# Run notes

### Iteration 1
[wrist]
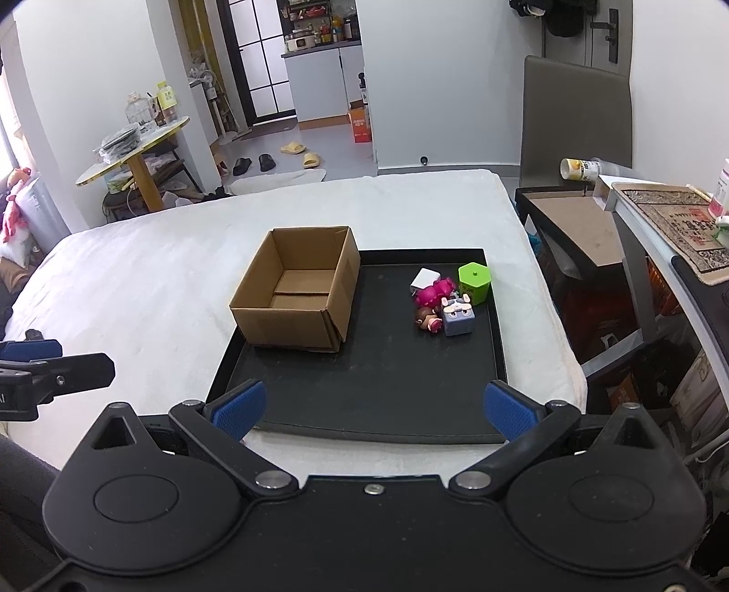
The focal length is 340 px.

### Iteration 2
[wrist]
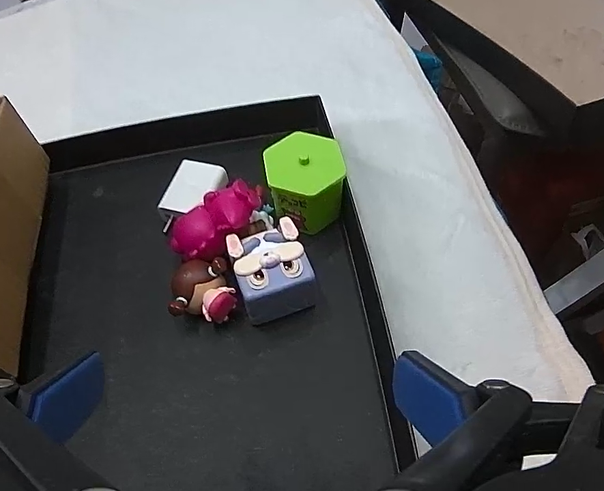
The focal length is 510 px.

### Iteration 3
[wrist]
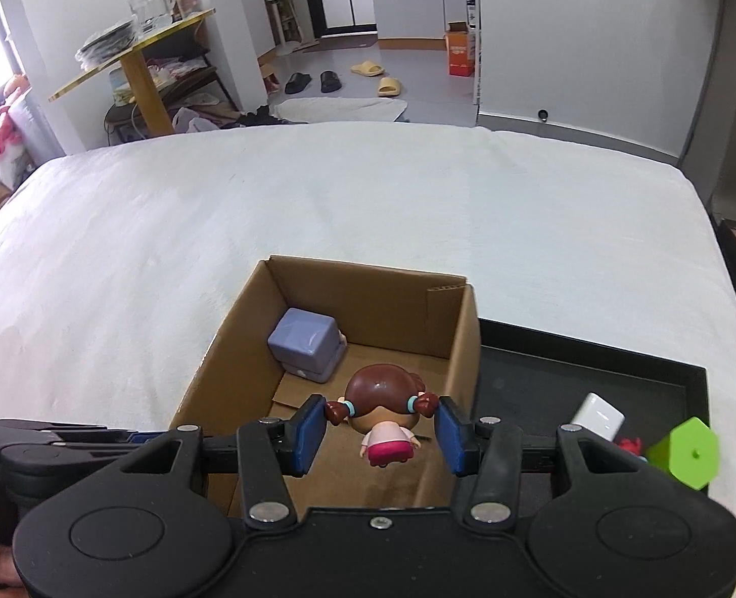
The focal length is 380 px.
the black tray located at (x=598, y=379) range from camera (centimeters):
26.7
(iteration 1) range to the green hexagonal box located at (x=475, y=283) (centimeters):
50.5
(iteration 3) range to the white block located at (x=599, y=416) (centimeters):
23.3
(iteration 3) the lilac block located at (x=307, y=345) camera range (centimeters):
26.9
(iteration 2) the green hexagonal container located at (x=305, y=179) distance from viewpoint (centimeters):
31.6
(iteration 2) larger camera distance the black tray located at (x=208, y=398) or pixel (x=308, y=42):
pixel (x=308, y=42)
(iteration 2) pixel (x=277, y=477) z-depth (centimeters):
25.7
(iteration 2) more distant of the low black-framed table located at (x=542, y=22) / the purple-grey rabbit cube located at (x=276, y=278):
low black-framed table
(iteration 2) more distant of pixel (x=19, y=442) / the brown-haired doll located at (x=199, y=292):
brown-haired doll located at (x=199, y=292)
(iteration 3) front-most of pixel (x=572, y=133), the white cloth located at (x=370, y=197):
white cloth located at (x=370, y=197)
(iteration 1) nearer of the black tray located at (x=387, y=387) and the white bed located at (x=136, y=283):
black tray
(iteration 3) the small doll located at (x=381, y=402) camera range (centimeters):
13.2
